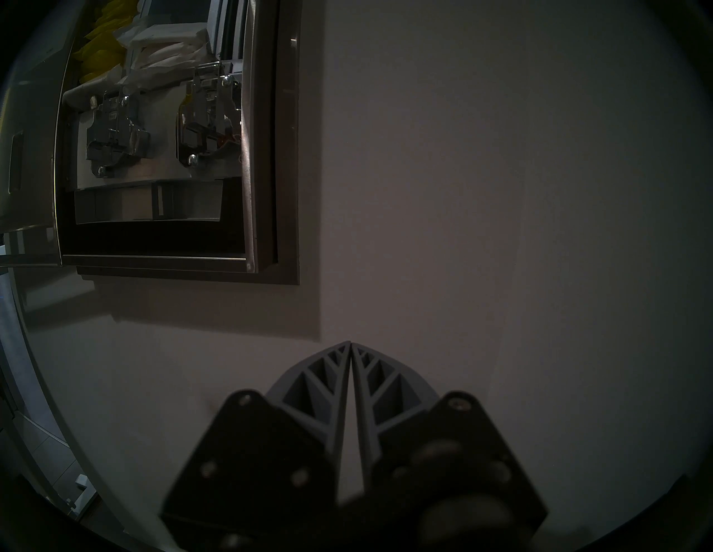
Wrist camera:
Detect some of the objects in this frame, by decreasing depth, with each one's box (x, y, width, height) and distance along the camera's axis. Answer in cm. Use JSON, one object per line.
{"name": "metal wall cabinet", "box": [0, 0, 301, 284], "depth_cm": 27.7}
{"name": "metal dispenser mechanism", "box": [86, 94, 64, 84], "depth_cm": 23.7}
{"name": "metal dispenser mechanism", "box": [176, 62, 65, 105], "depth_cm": 23.0}
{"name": "white plastic packet", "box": [115, 23, 93, 25], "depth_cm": 21.7}

